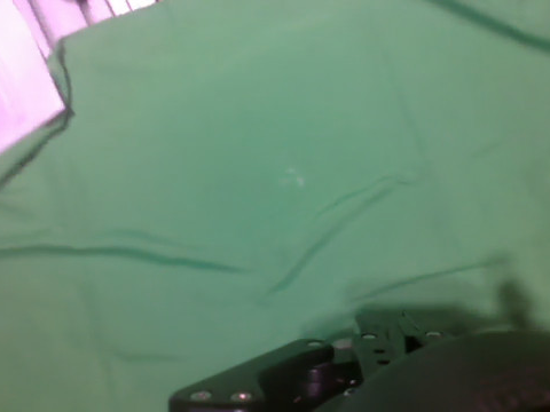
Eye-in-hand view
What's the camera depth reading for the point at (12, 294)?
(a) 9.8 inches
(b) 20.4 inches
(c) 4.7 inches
b

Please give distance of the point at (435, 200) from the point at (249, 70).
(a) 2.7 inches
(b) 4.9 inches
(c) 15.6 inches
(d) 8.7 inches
d

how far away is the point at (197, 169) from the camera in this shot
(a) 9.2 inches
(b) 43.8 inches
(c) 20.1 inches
c

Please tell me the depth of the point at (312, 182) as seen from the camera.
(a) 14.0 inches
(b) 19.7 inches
b

